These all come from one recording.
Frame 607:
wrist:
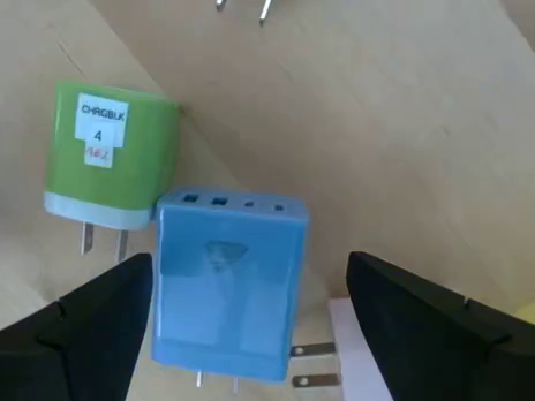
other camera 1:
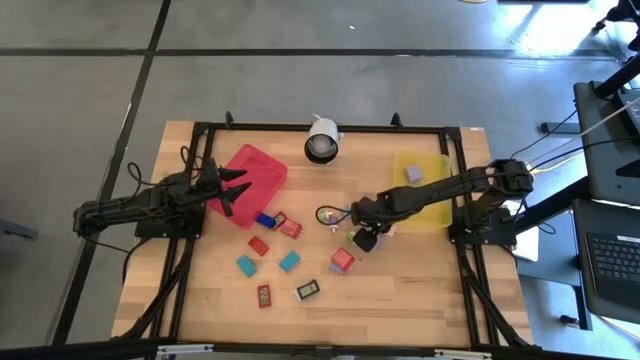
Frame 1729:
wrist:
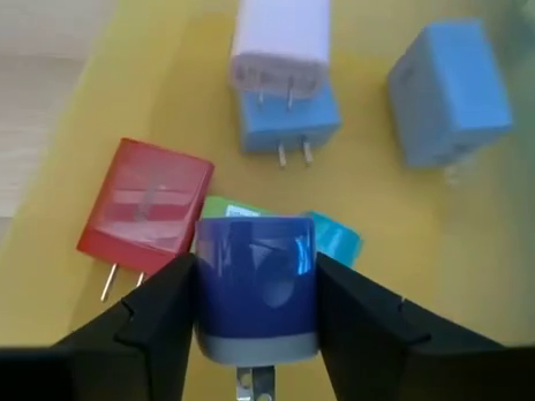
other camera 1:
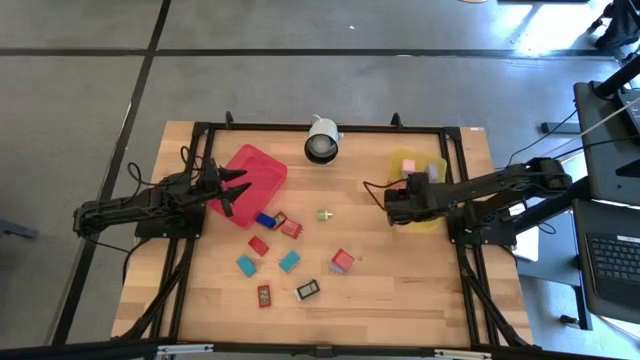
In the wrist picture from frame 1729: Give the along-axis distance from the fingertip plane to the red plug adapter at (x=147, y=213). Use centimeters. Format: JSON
{"answer_cm": 5.1}

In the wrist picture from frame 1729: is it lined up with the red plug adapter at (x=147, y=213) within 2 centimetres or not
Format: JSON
{"answer": false}

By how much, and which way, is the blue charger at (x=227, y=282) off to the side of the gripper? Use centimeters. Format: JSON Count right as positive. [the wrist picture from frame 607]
{"right_cm": -0.9}

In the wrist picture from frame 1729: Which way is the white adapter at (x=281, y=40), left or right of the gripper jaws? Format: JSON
{"answer": "right"}

